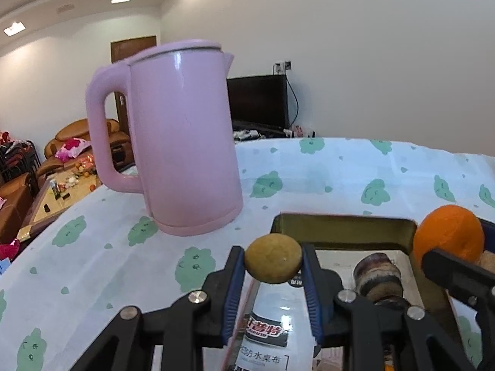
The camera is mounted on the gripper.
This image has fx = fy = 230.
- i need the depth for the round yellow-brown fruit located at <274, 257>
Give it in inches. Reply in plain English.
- 4.2 inches.
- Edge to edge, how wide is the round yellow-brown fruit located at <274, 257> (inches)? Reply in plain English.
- 1.1 inches wide.
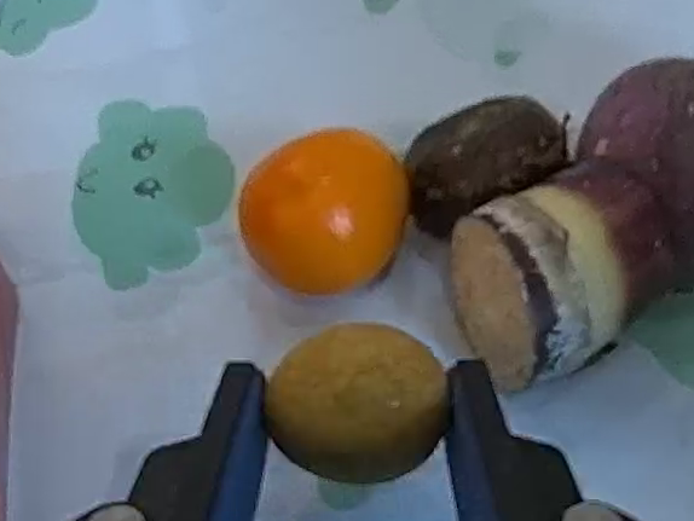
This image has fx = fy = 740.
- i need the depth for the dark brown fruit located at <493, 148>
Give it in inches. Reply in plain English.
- 6.5 inches.
